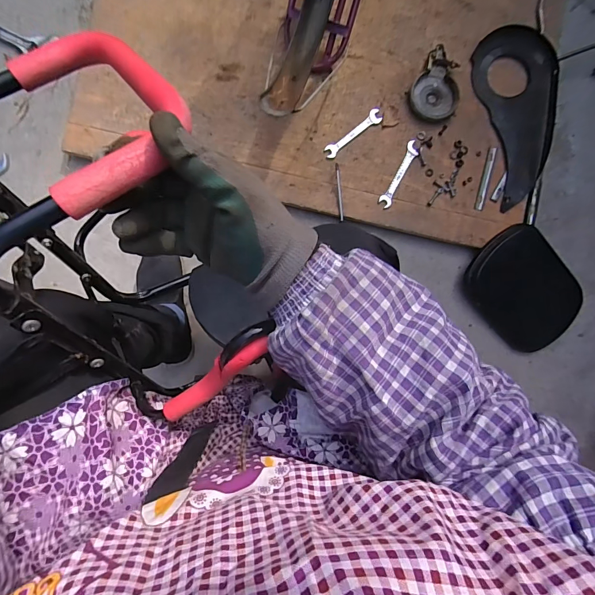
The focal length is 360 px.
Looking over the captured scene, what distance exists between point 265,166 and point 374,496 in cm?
70.5

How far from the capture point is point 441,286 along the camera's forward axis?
82.6 cm

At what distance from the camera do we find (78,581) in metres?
0.162

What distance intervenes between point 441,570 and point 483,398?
14.6 cm

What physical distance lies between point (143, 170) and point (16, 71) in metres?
0.187

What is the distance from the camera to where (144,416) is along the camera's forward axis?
37.7 cm

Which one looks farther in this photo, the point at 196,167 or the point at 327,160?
the point at 327,160

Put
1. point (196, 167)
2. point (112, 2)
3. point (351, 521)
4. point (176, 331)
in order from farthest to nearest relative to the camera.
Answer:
point (112, 2), point (176, 331), point (196, 167), point (351, 521)

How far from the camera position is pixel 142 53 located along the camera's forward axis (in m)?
0.746

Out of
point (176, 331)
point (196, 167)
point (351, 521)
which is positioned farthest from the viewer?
point (176, 331)

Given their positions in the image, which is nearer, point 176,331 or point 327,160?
point 176,331

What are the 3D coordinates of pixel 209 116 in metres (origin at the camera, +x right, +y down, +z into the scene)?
(-0.185, -0.381, 0.760)

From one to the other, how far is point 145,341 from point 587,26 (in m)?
1.167

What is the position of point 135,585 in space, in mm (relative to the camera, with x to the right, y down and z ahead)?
(-73, 129, 162)

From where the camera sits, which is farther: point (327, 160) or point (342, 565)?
point (327, 160)

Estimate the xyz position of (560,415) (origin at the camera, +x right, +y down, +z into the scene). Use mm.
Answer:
(648, 291, 889)

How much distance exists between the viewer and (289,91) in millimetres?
627

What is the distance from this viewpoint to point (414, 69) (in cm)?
79.1

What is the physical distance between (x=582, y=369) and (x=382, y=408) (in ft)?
2.993

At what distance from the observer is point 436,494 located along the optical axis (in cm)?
19.3

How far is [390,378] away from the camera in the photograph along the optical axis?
0.256 meters

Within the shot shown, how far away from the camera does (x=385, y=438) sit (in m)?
0.264

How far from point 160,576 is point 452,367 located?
0.686 feet
